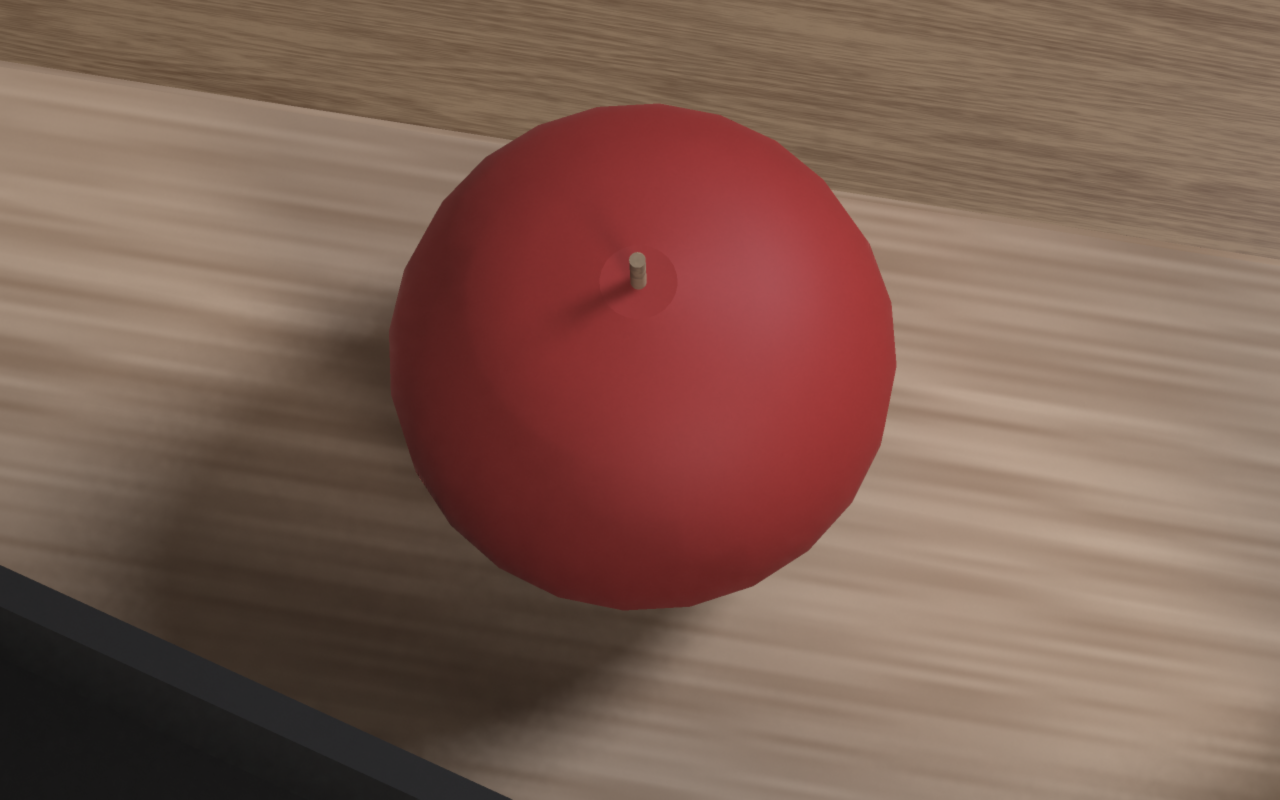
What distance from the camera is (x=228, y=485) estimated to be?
544mm

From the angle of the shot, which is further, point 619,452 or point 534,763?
point 534,763

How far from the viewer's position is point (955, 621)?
21.07 inches

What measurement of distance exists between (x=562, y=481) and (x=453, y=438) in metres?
0.02

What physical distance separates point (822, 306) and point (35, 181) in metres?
0.16

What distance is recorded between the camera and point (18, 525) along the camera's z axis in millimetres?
543

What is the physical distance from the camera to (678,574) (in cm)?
48.7

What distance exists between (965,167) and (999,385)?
2.320 ft

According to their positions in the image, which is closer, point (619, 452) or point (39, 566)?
point (619, 452)

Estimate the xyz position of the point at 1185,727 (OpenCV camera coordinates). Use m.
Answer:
(0.095, 0.057, 0.529)

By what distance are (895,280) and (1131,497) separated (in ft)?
0.19

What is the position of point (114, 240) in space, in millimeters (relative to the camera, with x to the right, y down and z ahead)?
(-96, -29, 558)

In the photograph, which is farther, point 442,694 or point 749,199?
point 442,694

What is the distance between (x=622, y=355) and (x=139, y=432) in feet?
0.39

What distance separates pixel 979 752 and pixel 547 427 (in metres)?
0.11

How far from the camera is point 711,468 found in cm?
47.3

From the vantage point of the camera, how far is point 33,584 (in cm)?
46.3

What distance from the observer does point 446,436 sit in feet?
1.59

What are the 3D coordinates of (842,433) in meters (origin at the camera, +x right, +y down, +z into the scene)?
(0.032, 0.005, 0.485)

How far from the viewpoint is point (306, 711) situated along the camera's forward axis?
456 mm

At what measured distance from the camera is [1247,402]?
1.791 ft
